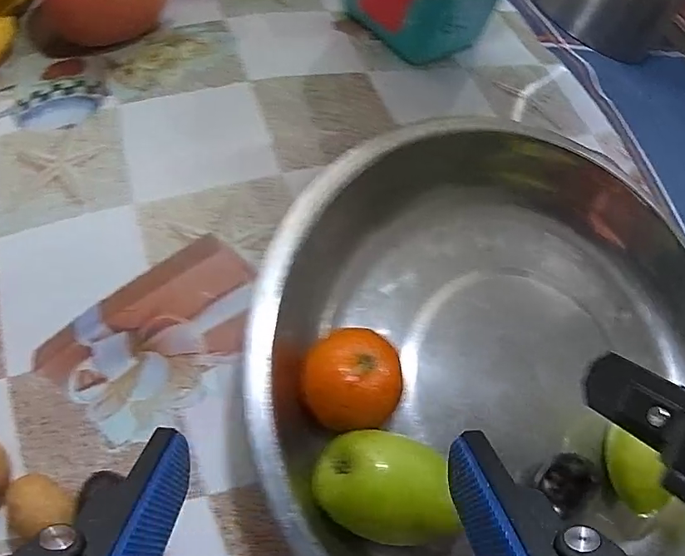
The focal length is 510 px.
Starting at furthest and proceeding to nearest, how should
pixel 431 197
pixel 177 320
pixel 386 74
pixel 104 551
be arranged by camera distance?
pixel 386 74 → pixel 431 197 → pixel 177 320 → pixel 104 551

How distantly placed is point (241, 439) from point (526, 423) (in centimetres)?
11.7

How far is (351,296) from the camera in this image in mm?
204

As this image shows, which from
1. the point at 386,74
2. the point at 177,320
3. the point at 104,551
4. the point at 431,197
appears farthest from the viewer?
the point at 386,74

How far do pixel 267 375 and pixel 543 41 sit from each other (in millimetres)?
321

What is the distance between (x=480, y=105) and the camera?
278 millimetres

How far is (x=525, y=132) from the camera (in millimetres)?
226

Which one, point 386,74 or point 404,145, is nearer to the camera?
point 404,145

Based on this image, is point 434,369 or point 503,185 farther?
point 503,185

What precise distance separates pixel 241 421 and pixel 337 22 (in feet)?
0.786

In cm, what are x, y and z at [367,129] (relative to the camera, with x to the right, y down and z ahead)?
(1.3, -7.5, 25.0)

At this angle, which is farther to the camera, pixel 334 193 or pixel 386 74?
pixel 386 74

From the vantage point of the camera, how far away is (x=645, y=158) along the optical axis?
0.296 metres

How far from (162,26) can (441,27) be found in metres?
0.159

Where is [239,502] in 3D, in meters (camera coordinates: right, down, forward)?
(-0.036, 0.079, 0.166)

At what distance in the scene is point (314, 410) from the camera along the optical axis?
0.547 feet

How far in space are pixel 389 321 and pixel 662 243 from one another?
0.501ft

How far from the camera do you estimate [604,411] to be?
0.140 metres

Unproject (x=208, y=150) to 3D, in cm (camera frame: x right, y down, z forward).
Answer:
(-6.1, -5.9, 22.5)

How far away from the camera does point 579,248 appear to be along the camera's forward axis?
24.3 centimetres

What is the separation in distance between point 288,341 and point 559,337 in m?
0.129

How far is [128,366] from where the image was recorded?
0.583 ft

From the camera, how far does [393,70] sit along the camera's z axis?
0.276 metres
